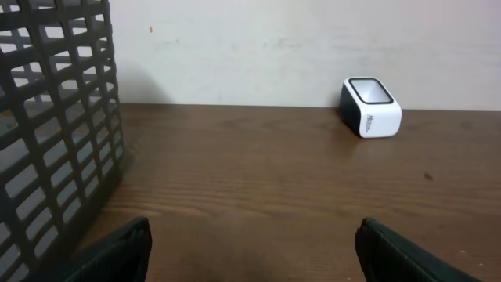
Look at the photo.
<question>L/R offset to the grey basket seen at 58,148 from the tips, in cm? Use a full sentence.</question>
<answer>The left-right offset of the grey basket seen at 58,148 with respect to the end effector is 17.7cm left.</answer>
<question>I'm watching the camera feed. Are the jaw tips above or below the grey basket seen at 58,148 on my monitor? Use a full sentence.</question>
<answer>In the 2D image, the jaw tips are below the grey basket seen at 58,148.</answer>
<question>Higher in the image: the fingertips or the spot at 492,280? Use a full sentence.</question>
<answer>In the image, the fingertips appear higher than the spot at 492,280.</answer>
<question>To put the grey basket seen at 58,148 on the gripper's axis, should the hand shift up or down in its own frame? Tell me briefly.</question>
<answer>It's down in the gripper's frame.</answer>
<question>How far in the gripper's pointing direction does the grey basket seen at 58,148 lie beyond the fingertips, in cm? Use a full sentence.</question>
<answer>Only counting the approach direction, the grey basket seen at 58,148 is forward of the fingertip plane by 13.2cm.</answer>
